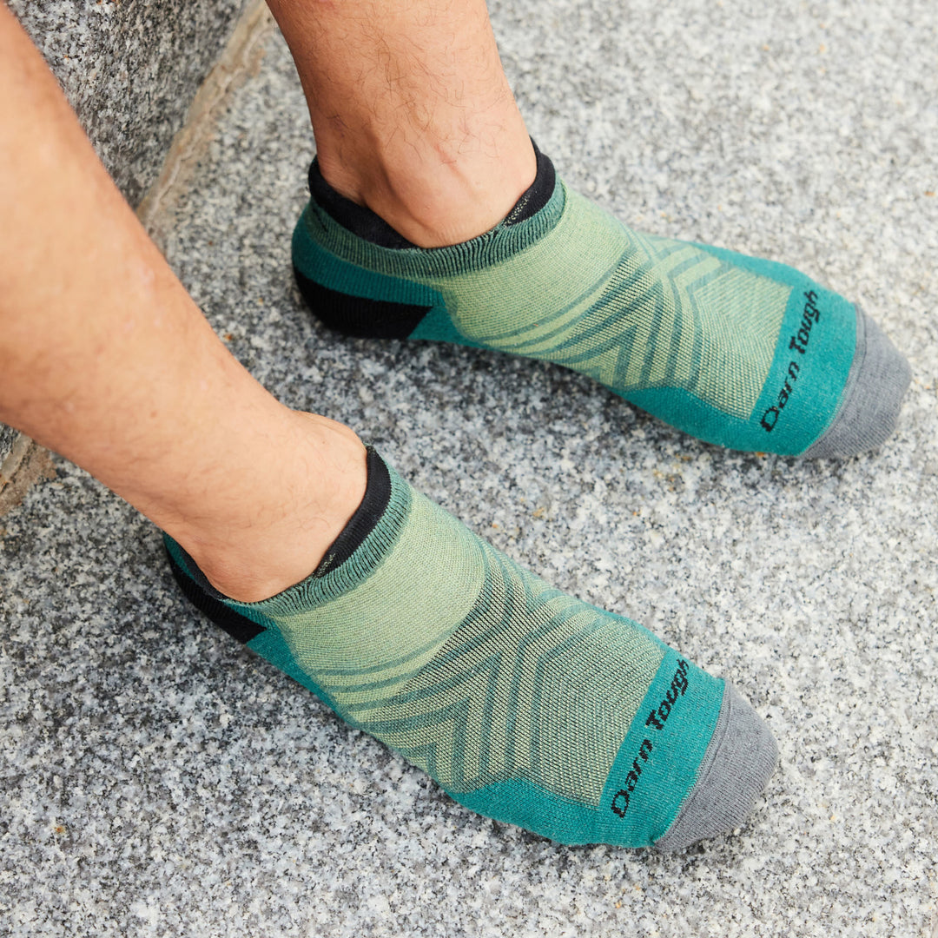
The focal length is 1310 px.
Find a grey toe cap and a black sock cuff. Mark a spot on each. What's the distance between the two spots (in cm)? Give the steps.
Grey toe cap: pixel (726, 775), depth ~ 48.7 cm
Black sock cuff: pixel (390, 235), depth ~ 52.6 cm
Offset across the image ~ 24.4 cm
Depth offset = 52.6 - 48.7 = 3.9 cm
Straight-line distance = sqrt(offset across the image**2 + depth offset**2) = sqrt(24.4**2 + 3.9**2) = 24.7 cm
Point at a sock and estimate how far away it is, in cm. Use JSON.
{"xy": [621, 316], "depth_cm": 53.7}
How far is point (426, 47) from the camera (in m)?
0.480
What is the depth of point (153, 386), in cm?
39.1
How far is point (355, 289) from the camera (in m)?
0.554
